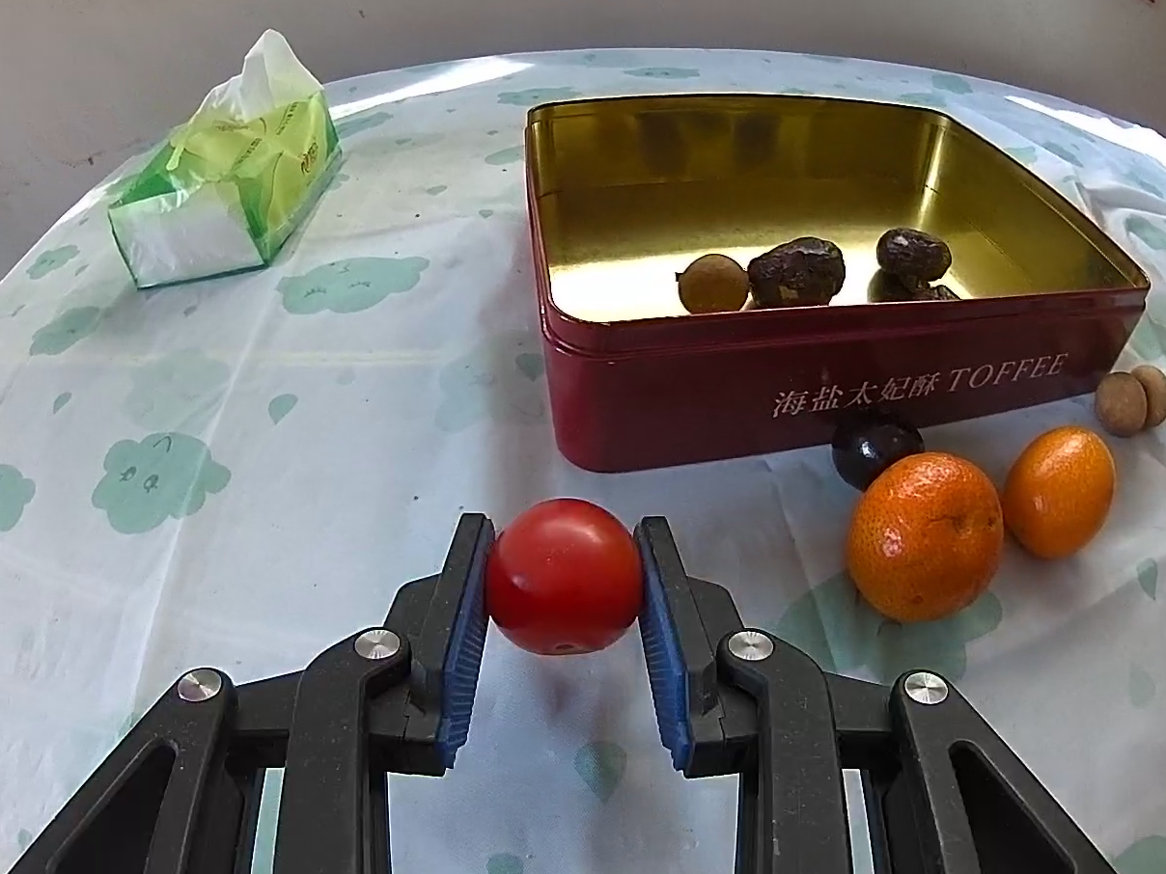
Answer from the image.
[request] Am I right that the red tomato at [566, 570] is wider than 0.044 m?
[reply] No
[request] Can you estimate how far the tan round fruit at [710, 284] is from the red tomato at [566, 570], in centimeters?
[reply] 12.9
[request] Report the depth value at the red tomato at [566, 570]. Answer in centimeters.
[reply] 10.1
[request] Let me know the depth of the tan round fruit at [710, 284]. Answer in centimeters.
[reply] 19.9
